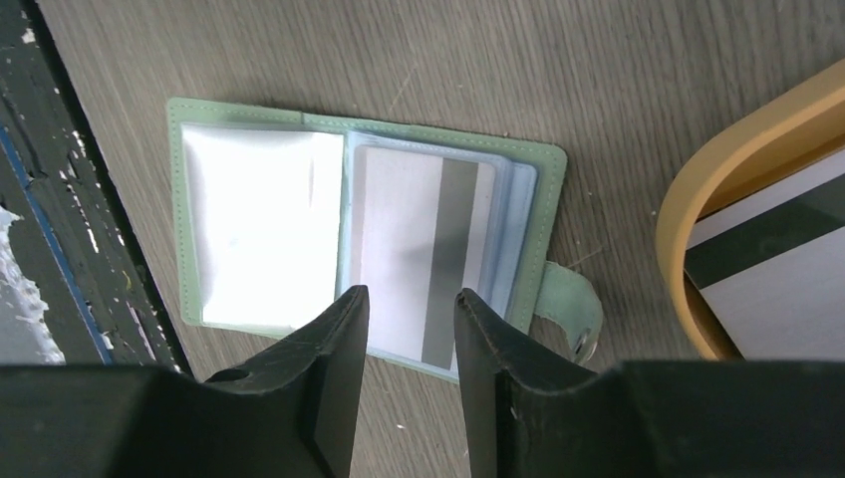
**How far is the pale green folding card holder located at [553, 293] from my fingertips? A rough figure will do. Tell me briefly.**
Around 2 inches to the pale green folding card holder.

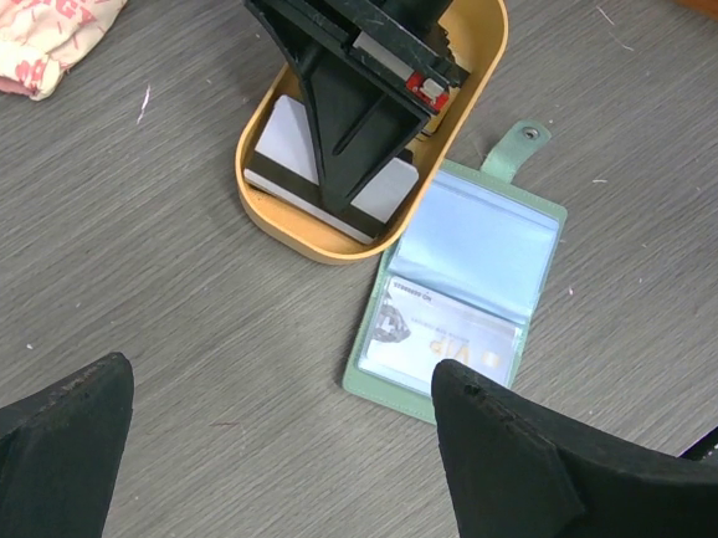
**How far is the pale green folding card holder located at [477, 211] from my fingertips? A rough figure will do. Tell me briefly.**
Around 9 inches to the pale green folding card holder.

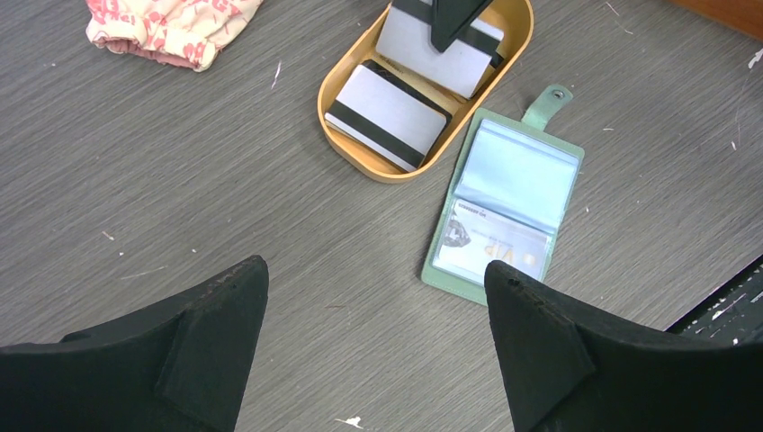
**How far is the pale green folding card holder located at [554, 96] from my fingertips? A rough figure will do. Tell me briefly.**
Around 10 inches to the pale green folding card holder.

